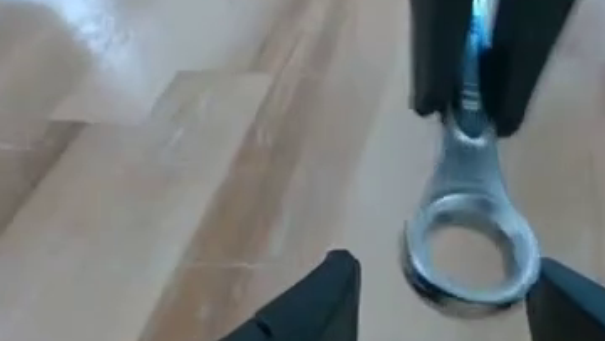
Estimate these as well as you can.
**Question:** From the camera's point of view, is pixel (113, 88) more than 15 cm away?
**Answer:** yes

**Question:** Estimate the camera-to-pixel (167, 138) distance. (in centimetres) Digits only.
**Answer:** 20.8

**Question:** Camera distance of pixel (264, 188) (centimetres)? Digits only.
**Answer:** 17.9

